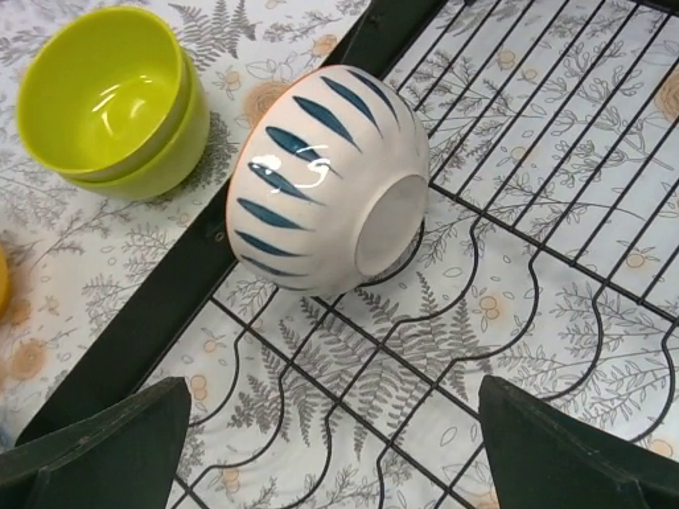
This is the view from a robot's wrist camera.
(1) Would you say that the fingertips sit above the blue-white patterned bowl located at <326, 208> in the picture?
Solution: No.
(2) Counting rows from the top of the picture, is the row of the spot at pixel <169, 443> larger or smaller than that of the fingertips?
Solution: The row number is larger for the spot at pixel <169, 443>.
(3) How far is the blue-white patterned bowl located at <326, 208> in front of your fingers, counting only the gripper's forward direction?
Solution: Looks like 3.5 inches.
